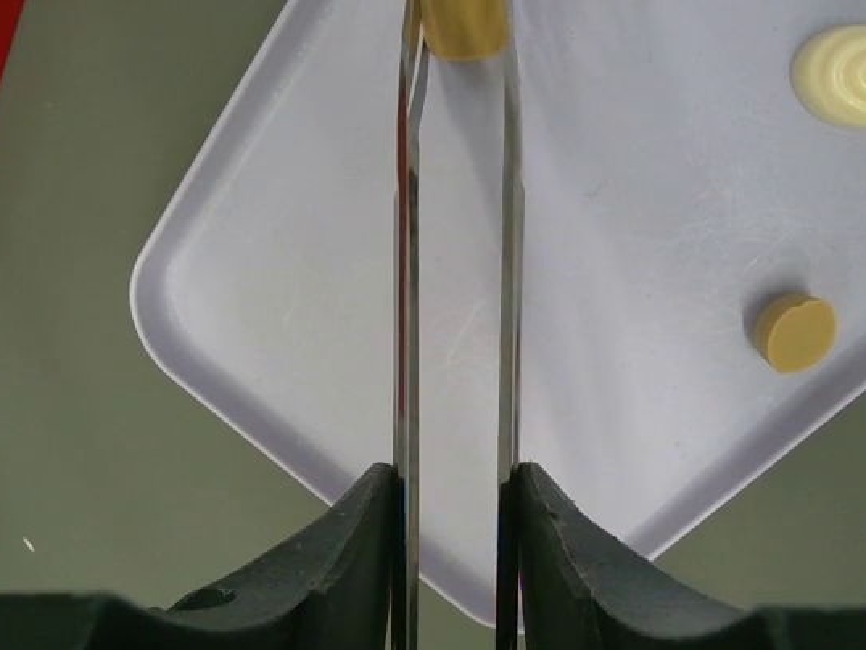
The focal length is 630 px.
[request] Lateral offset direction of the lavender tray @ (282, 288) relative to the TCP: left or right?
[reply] left
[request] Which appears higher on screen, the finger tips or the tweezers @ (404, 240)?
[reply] the tweezers @ (404, 240)
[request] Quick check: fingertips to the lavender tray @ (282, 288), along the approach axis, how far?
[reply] 10.2 centimeters
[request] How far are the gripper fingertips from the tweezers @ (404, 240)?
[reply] 10.8 centimeters
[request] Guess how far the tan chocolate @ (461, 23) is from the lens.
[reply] 17.6 centimeters
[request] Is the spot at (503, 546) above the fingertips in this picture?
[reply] no
